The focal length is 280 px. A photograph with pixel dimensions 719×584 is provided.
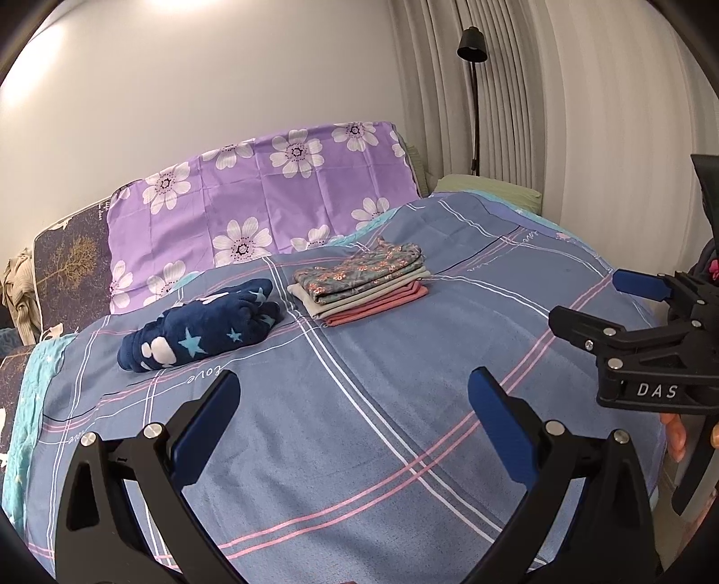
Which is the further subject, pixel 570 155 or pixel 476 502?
pixel 570 155

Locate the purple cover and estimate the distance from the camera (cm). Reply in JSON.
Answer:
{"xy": [270, 193], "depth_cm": 103.7}

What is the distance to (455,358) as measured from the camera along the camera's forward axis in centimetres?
40.4

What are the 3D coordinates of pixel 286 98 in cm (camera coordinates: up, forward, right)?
(93.2, 105.9, -33.9)

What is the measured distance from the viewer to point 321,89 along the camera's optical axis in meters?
1.125

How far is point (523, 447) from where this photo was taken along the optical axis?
0.201 ft

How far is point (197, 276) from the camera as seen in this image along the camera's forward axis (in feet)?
2.716

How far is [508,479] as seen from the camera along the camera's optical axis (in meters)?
0.233

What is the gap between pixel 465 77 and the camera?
38.28 inches

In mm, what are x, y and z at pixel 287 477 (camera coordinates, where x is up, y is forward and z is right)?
(-222, 272, -83)

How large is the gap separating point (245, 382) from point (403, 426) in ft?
0.829

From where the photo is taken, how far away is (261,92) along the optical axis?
3.244ft

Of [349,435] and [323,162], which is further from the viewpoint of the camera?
[323,162]

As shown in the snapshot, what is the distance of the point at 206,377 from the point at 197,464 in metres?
0.445

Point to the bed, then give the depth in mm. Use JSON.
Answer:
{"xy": [360, 427], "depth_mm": 332}

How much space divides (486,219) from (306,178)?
0.740 metres

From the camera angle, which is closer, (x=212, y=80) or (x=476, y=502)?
(x=476, y=502)

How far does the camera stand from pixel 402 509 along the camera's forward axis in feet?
0.750

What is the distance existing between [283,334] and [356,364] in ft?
0.542
